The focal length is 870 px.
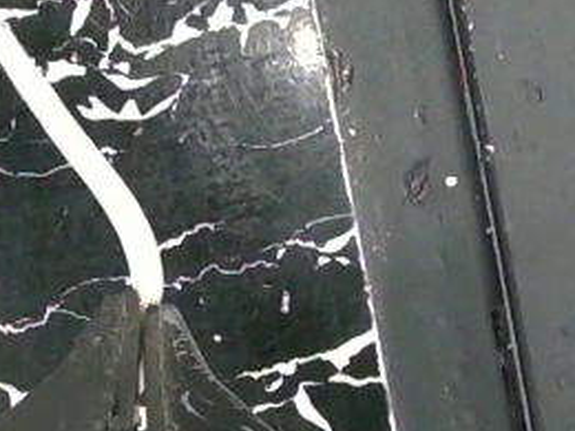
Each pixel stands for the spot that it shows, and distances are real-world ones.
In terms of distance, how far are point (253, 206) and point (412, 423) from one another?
0.288 ft

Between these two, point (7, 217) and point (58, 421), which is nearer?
point (58, 421)

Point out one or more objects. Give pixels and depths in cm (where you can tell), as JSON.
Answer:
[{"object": "black rail", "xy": [511, 32], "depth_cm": 27.5}, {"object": "lace", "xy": [36, 102]}]

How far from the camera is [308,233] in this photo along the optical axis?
0.944ft

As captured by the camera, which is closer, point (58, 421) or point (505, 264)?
point (58, 421)

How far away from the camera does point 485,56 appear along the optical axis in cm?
27.7

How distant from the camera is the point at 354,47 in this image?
0.286 metres

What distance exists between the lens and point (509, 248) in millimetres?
281

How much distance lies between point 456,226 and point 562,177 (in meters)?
0.035

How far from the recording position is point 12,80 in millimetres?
294

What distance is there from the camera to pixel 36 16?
11.50 inches

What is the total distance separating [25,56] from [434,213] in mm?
149

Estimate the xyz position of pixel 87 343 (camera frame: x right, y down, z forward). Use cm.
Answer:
(-2.8, 1.8, 12.0)

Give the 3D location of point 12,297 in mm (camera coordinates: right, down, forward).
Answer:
(-99, 30, 300)

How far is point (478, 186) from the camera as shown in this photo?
0.285m

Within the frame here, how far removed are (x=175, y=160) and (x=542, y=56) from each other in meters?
0.119

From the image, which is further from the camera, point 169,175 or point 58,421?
point 169,175

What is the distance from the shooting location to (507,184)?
279mm
